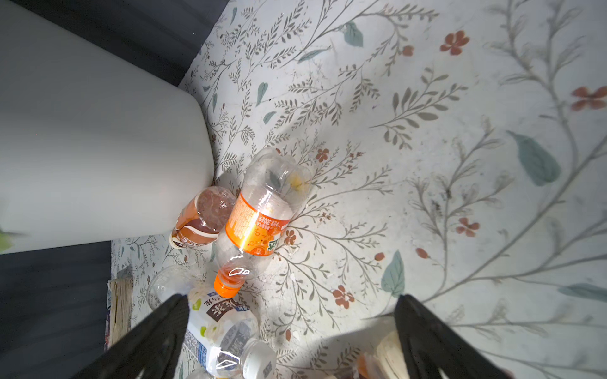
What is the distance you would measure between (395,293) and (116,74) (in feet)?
1.234

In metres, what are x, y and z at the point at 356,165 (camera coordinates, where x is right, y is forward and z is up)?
(0.058, 0.194, 0.017)

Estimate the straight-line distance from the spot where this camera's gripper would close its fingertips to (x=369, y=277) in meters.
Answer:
0.108

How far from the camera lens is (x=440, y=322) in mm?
73

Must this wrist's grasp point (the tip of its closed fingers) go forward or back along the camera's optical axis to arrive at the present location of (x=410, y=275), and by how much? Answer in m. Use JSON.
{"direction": "forward", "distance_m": 0.065}

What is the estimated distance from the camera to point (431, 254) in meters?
0.152

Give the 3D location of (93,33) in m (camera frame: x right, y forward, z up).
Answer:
(-0.344, 0.367, 0.247)

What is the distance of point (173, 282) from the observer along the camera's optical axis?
11.25 inches

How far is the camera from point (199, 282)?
285 millimetres

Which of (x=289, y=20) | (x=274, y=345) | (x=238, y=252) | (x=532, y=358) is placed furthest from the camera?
(x=289, y=20)

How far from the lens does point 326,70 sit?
225 mm

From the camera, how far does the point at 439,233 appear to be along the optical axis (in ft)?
0.493

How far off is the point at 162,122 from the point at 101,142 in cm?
7.7

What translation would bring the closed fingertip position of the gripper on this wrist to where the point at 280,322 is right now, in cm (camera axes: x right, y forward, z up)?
(-1.2, 13.5, -8.8)

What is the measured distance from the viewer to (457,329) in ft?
0.457

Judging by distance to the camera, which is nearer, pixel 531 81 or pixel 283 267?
pixel 531 81

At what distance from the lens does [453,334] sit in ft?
0.221

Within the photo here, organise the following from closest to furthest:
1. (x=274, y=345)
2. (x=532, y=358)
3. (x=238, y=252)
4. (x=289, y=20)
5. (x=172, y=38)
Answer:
1. (x=532, y=358)
2. (x=238, y=252)
3. (x=274, y=345)
4. (x=289, y=20)
5. (x=172, y=38)

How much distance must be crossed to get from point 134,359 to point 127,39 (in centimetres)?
51.4

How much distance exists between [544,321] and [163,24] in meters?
0.581

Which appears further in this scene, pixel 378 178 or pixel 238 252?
pixel 238 252

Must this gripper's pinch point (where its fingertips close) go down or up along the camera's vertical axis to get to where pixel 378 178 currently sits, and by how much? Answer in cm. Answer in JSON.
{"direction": "up", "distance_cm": 5.6}

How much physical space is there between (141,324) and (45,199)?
0.222 metres

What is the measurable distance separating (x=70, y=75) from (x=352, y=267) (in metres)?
0.333

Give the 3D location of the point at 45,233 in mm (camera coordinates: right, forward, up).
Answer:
(-268, 230, -50)

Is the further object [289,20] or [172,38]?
[172,38]

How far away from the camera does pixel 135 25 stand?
37.8cm
